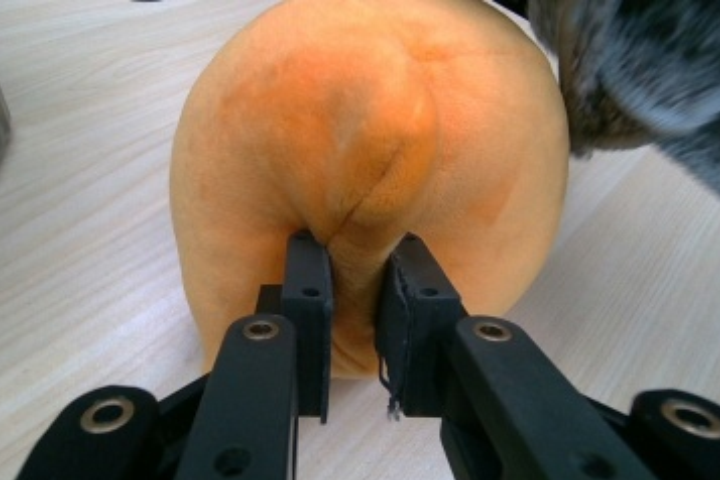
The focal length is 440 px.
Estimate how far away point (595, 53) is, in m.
0.125
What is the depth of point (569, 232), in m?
0.238
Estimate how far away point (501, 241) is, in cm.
10.6
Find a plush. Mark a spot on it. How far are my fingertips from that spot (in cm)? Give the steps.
Where the fingertips would meet: pixel (352, 271), depth ≈ 11.4 cm
Plush: pixel (372, 126), depth ≈ 8.0 cm
Ahead = object depth - fingertip depth = 8.0 - 11.4 = -3.4 cm
Right of the fingertips ≈ 0.1 cm
Down from the fingertips ≈ -2.9 cm
Total distance = √(ahead² + right² + down²) = √((-3.4)² + 0.1² + (-2.9)²) = 4.5 cm
